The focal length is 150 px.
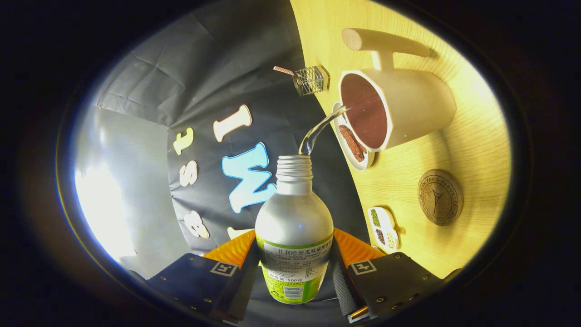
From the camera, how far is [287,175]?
4.11 inches

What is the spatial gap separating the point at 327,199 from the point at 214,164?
2.135 feet

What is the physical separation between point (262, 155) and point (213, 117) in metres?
0.518

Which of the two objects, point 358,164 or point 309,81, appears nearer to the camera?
point 358,164

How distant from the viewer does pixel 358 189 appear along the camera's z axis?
0.449 meters

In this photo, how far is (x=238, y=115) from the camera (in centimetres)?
77.4

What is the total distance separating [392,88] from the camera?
6.4 centimetres

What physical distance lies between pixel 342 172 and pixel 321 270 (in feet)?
1.808

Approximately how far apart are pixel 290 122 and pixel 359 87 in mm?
621

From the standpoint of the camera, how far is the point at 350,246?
96 millimetres

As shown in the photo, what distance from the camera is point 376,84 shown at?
0.213ft

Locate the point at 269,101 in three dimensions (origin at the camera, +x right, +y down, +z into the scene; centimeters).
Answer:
(-14.0, -43.3, 73.3)

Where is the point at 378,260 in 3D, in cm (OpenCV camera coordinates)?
(5.1, 6.4, 6.4)

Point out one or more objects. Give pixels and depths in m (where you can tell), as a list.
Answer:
- round brown coaster (440, 196)
- small white dish (361, 165)
- small white tray (384, 228): 0.284 m
- wooden table (472, 150)
- white cup (408, 109): 0.066 m
- wire holder (311, 81)

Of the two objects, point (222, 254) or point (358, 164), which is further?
point (358, 164)

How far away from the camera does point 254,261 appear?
9.5cm

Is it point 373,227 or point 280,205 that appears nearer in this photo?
point 280,205

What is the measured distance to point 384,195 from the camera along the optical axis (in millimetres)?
282
